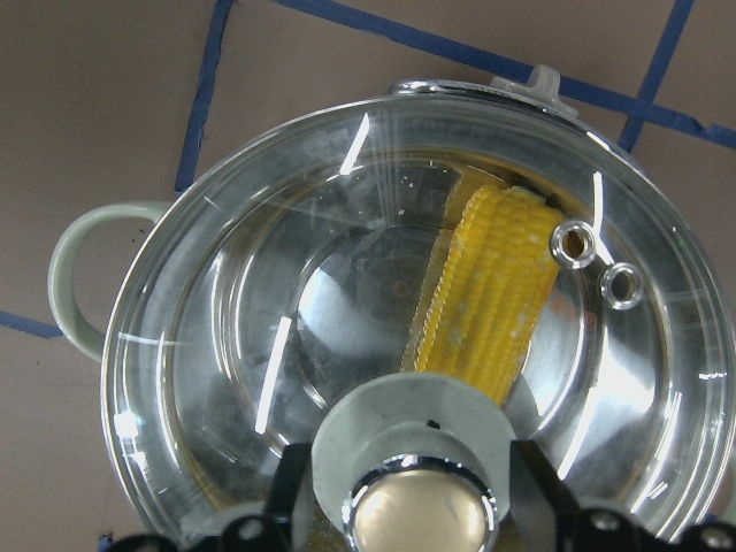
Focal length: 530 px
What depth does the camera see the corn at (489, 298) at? Its depth is about 23 centimeters.
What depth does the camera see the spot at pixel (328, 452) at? Its depth is about 17 centimeters.
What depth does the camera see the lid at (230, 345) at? Its depth is about 25 centimeters.
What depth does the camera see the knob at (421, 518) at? Its depth is about 15 centimeters.
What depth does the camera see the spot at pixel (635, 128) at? Its depth is about 31 centimeters.
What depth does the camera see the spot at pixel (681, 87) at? Its depth is about 30 centimeters.
